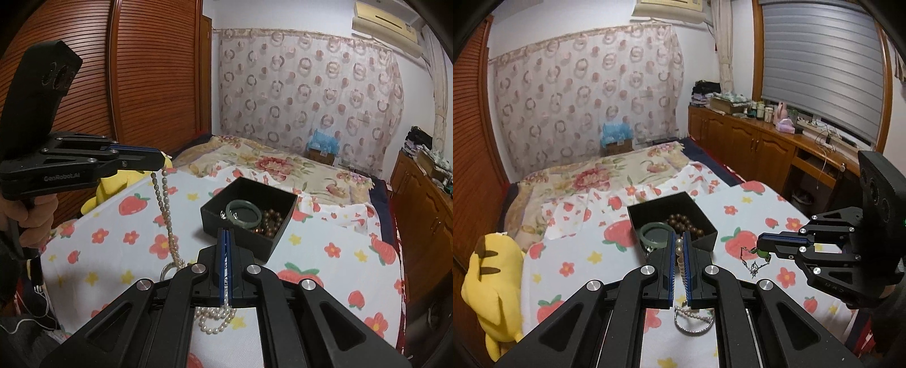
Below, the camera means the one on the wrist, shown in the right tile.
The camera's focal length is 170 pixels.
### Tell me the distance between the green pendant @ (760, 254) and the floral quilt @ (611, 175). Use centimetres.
Around 108.3cm, point to point.

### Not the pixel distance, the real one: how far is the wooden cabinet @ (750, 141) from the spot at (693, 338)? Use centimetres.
Somewhere around 158.6cm.

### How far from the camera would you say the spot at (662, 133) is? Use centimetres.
Looks like 214.1cm.

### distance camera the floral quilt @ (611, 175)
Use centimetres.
Its depth is about 109.0cm.

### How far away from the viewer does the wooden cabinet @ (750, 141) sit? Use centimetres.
146.8cm or so.

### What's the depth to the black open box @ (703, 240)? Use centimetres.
27.5cm.

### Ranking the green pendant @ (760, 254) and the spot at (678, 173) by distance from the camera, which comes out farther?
The spot at (678, 173) is farther.

